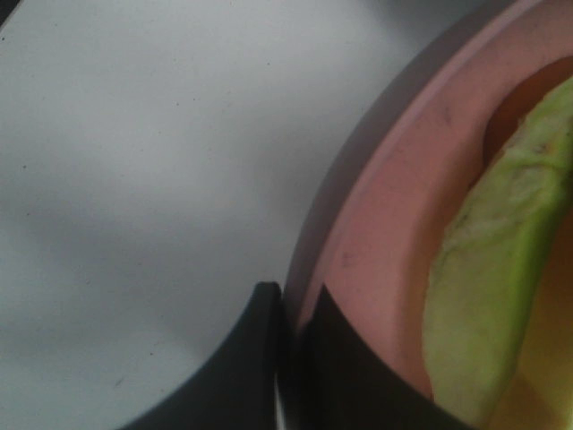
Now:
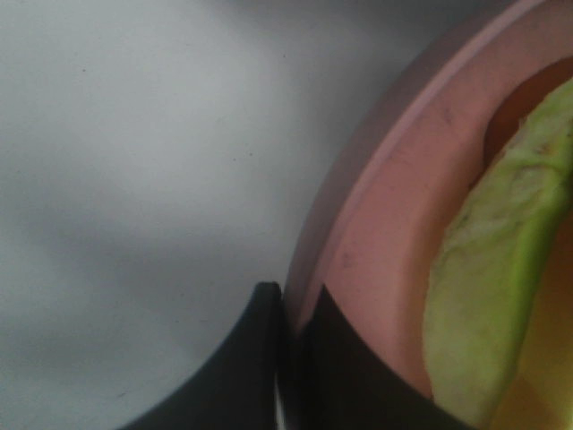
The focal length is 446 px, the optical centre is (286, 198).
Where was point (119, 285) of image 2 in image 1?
[270, 250]
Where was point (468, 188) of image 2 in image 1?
moved
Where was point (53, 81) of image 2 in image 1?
[243, 72]
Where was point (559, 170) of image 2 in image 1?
moved
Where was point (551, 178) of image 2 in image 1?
moved
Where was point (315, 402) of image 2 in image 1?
on the gripper
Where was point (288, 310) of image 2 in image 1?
on the gripper
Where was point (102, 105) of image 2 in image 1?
[276, 93]
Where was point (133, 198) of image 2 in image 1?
[289, 175]
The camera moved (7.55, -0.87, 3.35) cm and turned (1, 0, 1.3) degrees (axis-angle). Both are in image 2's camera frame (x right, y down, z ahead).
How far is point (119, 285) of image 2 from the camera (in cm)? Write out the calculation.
In image 1: (270, 250)
Lens distortion: small
Without the rotation = (270, 250) rotated by (-1, 0, -1.3) degrees = (271, 258)
Parallax in x = 271 - 119 = 152 px
Pixels from centre = 271 - 286 = -15 px
Depth = (focal length × move right - pixels from centre × move ahead) / parallax = (446 × 7.55 - (-15) × 3.35) / 152 = (3367.3 - (-50.25)) / 152 = 3417.55 / 152 = 22.5 cm
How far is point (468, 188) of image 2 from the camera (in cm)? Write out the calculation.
In image 1: it moved, so can't triangulate
Depth by eye ≈ 12.2 cm
